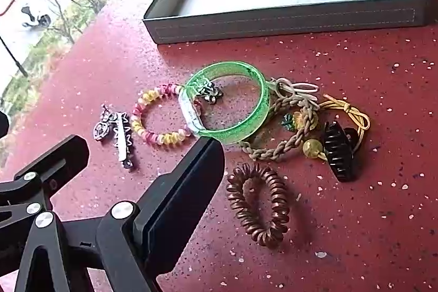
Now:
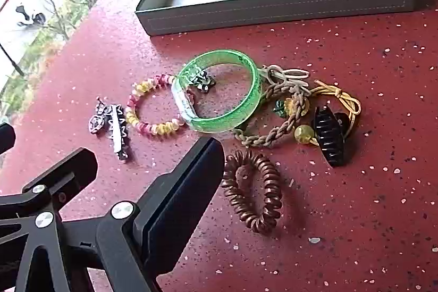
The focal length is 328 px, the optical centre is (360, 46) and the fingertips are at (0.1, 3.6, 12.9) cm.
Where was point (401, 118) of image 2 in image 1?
[410, 134]
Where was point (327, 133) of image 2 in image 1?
[336, 148]
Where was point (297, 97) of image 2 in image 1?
[306, 111]
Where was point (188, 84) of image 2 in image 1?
[196, 94]
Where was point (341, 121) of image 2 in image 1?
[350, 136]
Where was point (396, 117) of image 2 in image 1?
[404, 133]
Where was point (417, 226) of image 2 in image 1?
[423, 242]
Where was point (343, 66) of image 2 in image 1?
[352, 81]
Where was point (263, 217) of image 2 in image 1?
[270, 231]
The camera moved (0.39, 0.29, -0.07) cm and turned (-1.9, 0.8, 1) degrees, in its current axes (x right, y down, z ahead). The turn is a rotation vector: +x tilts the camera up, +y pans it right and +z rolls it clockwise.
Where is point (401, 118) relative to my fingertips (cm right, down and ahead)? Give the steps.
Match in image 1: (410, 134)
Lens distortion: small
With the camera's turn undone = (410, 134) rotated by (1.9, -0.8, -1) degrees = (406, 121)
Shift in x = 406 - 401 = 5 px, too small to triangulate
Estimated depth ≈ 23.6 cm
Right of the camera = (x - centre x) × depth / focal length = (401 - 360) × 23.6 / 328 = 3.0 cm
Down from the camera = (y - centre y) × depth / focal length = (118 - 46) × 23.6 / 328 = 5.2 cm
Offset = (right, down, depth) - fingertips = (3.0, 5.2, 23.6) - (0.1, 3.6, 12.9) = (2.9, 1.6, 10.7) cm
Between the fingers? no
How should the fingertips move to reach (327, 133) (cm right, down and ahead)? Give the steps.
Match in image 1: (336, 148)
Lens distortion: small
With the camera's turn undone = (336, 148) rotated by (1.9, -0.8, -1) degrees = (333, 137)
Shift in x = 333 - 327 = 6 px, too small to triangulate
Estimated depth ≈ 20.7 cm
Right of the camera = (x - centre x) × depth / focal length = (327 - 360) × 20.7 / 328 = -2.1 cm
Down from the camera = (y - centre y) × depth / focal length = (133 - 46) × 20.7 / 328 = 5.5 cm
Offset = (right, down, depth) - fingertips = (-2.1, 5.5, 20.7) - (0.1, 3.6, 12.9) = (-2.2, 1.9, 7.8) cm
Between the fingers? no
